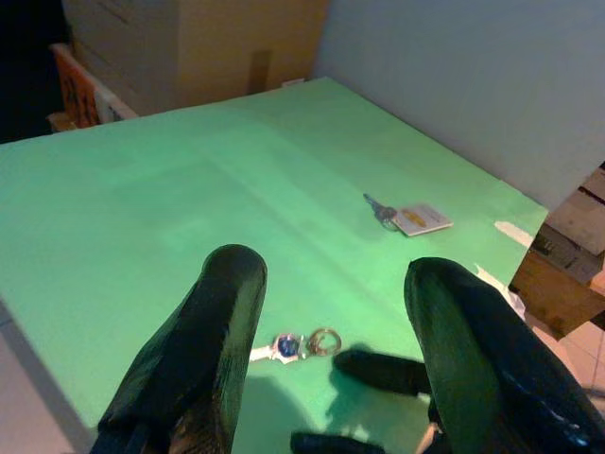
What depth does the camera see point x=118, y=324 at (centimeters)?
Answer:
I'd say 26.8 centimeters.
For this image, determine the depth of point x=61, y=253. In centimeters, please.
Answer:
29.8 centimeters from the camera.
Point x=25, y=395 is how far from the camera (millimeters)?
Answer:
Point x=25, y=395 sits about 233 millimeters away.
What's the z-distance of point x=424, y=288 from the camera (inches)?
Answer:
The depth is 3.7 inches.
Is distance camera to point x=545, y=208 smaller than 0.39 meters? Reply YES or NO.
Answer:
NO
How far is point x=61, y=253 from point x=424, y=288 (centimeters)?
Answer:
Approximately 30.5 centimeters.
